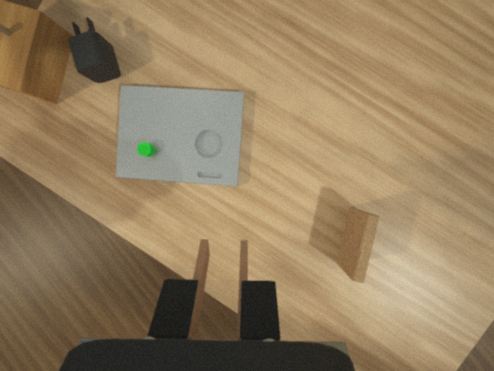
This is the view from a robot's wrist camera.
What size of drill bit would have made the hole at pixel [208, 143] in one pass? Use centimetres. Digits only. 2.4
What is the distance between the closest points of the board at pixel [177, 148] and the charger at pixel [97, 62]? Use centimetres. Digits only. 1.0
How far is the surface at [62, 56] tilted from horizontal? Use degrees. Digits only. 90
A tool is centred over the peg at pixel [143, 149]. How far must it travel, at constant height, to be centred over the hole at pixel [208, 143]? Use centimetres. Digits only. 5.4
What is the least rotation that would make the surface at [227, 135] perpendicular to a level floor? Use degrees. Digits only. 90
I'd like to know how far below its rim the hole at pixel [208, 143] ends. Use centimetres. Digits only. 0.5
